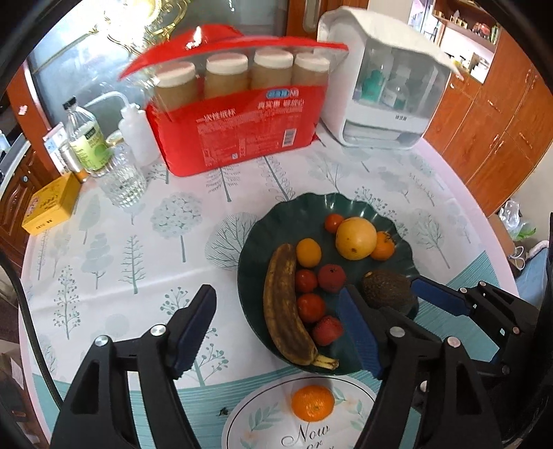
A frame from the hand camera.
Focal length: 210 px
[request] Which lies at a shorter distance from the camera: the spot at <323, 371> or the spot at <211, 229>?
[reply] spot at <323, 371>
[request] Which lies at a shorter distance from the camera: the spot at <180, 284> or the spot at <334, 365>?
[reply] spot at <334, 365>
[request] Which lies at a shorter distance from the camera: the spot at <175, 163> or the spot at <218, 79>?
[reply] spot at <218, 79>
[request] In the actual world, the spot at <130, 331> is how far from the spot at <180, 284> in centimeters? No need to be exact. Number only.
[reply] 10
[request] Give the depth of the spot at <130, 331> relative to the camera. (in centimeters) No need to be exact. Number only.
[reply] 21
